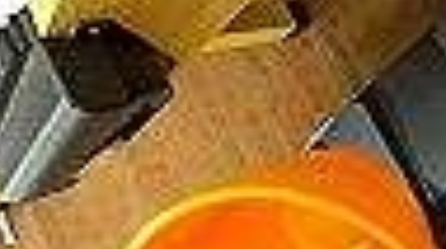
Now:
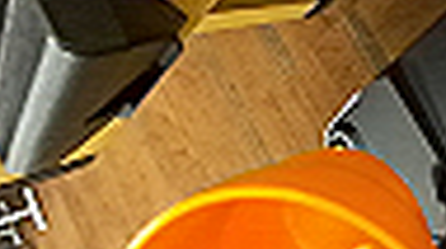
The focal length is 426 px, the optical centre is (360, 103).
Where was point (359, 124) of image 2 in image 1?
[334, 146]
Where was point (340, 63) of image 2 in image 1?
[317, 82]
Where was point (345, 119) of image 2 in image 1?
[321, 142]
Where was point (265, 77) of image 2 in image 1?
[245, 95]
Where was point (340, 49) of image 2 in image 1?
[317, 68]
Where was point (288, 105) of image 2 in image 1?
[266, 121]
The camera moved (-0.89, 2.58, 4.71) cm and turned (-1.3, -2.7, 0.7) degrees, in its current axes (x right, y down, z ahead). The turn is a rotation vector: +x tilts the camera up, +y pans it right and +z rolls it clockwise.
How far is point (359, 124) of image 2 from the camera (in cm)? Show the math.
Same point in image 1: (334, 146)
Lens distortion: small
Without the rotation = (334, 146) rotated by (1.3, 2.7, -0.7) degrees = (355, 136)
Disparity in y = 136 - 124 = 12 px
Pixels from centre = 136 - 103 = 33 px
Depth = (focal length · move down - pixels from centre · move ahead) / disparity = (426 · 2.58 - 33 · 4.71) / 12 = (1099.08 - 155.43) / 12 = 943.65 / 12 = 78.6 cm
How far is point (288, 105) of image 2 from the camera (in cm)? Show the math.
Same point in image 1: (266, 121)
Lens distortion: small
Without the rotation = (266, 121) rotated by (1.3, 2.7, -0.7) degrees = (287, 112)
Disparity in y = 112 - 105 = 7 px, too small to triangulate
Depth ≈ 132.0 cm
